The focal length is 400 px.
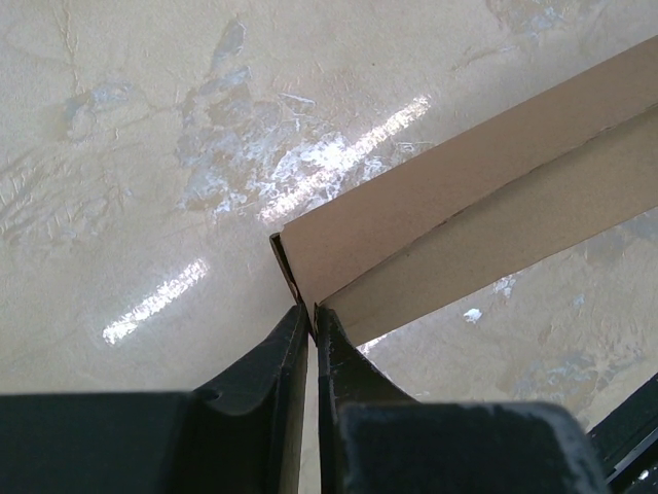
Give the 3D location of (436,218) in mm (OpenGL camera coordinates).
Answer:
(36, 11, -143)

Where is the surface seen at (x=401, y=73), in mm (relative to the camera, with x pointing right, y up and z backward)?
(41, 109, -245)

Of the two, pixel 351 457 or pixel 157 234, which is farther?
pixel 157 234

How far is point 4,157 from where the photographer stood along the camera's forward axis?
0.226 m

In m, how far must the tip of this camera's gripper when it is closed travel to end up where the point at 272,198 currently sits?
0.110

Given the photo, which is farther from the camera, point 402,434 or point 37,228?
point 37,228

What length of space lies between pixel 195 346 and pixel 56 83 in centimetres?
17.2

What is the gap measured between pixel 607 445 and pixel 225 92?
0.327m

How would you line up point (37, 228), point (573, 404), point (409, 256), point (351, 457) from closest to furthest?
point (351, 457) < point (409, 256) < point (37, 228) < point (573, 404)

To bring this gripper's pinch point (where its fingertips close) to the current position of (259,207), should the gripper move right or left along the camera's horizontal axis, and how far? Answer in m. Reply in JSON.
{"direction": "left", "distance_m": 0.037}

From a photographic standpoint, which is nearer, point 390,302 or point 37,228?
point 390,302

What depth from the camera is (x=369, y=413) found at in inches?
1.30

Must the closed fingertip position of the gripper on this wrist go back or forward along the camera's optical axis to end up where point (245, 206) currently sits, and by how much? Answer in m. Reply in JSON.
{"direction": "forward", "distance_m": 0.089}

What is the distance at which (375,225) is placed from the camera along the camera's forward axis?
0.146 m

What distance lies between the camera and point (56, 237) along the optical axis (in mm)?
228

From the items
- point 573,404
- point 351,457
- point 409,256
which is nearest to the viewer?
point 351,457

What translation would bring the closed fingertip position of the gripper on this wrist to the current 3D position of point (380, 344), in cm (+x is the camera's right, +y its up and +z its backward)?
(3.6, -3.3, -9.5)

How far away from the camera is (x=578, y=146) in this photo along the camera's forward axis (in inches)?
5.70

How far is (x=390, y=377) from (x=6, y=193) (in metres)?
0.247

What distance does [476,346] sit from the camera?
0.814ft

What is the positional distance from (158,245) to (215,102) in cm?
9.1

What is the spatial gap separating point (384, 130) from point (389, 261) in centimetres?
12.9

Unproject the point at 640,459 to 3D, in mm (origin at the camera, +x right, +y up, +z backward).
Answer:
(198, -136, -259)

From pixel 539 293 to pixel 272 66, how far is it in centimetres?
21.6

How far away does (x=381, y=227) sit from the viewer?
0.145 m

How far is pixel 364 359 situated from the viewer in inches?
3.75

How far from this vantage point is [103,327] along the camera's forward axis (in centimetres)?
23.0
